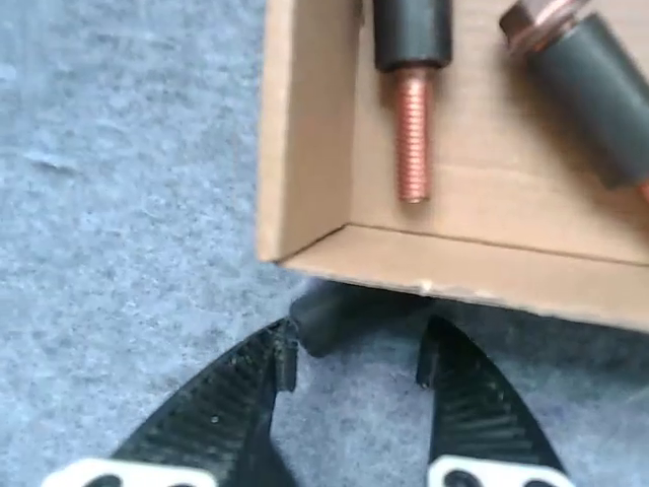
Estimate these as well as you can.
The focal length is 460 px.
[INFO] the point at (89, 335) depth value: 151mm
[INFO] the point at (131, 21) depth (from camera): 129mm
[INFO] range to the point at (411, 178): 108mm
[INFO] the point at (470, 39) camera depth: 109mm
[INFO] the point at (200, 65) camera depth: 127mm
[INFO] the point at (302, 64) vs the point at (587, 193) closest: the point at (302, 64)
